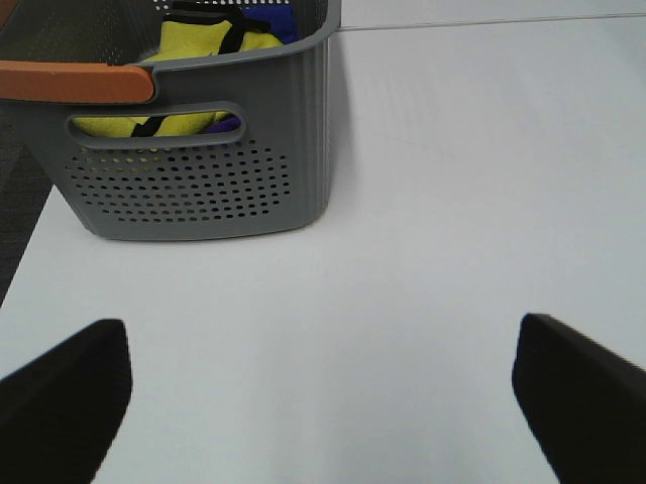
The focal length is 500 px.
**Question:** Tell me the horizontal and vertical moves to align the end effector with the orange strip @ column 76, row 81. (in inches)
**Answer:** 5.5 inches to the left / 1.7 inches up

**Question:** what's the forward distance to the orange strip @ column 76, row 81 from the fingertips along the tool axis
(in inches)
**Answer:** 8.0 inches

